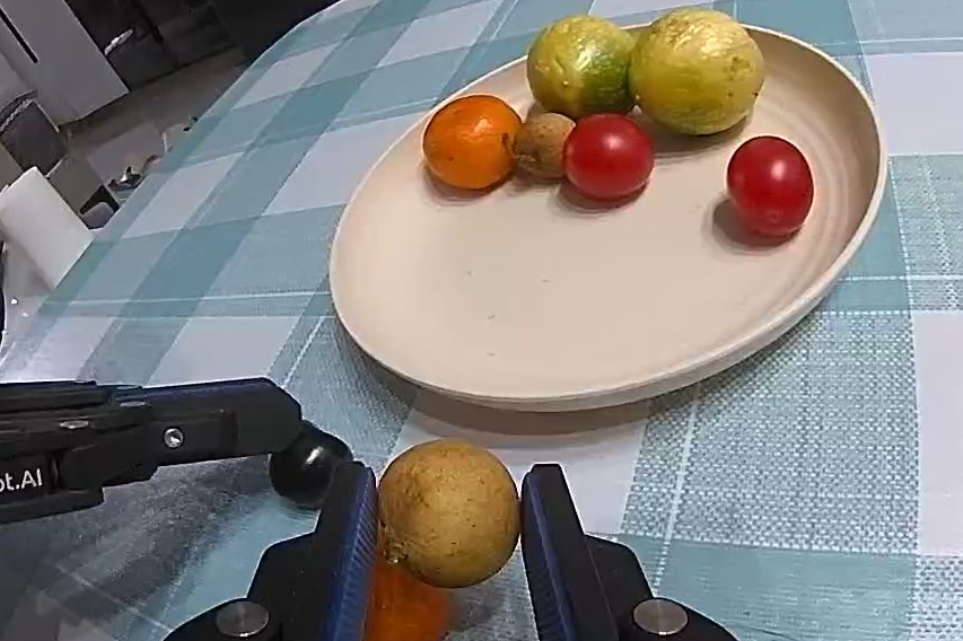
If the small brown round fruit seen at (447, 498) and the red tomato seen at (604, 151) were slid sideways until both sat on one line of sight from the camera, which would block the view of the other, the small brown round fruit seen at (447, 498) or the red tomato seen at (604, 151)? the small brown round fruit
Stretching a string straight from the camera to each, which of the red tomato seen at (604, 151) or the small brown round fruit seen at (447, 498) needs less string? the small brown round fruit
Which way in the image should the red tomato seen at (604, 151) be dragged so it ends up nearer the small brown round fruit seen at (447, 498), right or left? left
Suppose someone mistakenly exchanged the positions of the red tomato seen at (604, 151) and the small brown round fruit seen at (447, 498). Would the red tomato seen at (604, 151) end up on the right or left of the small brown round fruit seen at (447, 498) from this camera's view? left
